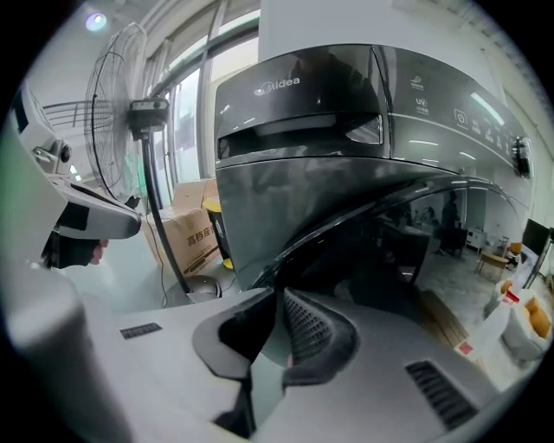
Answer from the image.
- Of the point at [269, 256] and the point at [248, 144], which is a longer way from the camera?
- the point at [269, 256]
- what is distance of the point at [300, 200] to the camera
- approximately 13.2 centimetres
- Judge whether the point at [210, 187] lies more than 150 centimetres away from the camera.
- no
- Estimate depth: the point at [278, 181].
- approximately 13.4 centimetres
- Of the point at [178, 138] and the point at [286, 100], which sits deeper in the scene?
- the point at [178, 138]
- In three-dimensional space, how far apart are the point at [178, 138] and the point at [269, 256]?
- approximately 243.6 centimetres
